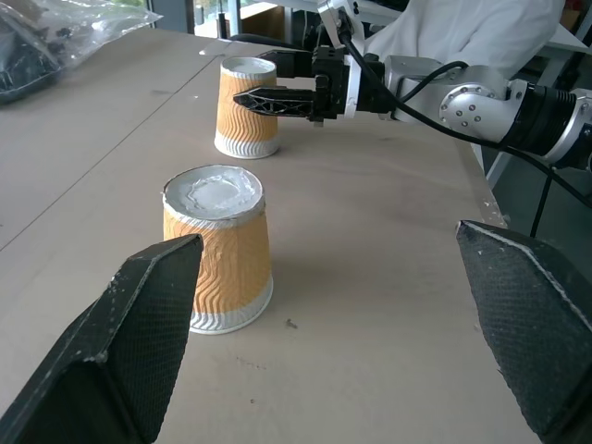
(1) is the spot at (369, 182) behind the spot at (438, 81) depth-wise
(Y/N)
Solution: Y
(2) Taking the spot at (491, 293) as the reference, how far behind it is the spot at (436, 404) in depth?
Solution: Around 0.120 m, I think.
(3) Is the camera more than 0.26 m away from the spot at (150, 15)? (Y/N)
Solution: Y
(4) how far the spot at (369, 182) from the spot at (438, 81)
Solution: 0.110 m or so.
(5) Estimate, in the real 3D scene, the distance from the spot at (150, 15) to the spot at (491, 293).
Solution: Around 0.730 m.
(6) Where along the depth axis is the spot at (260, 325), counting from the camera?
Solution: Depth: 0.228 m.
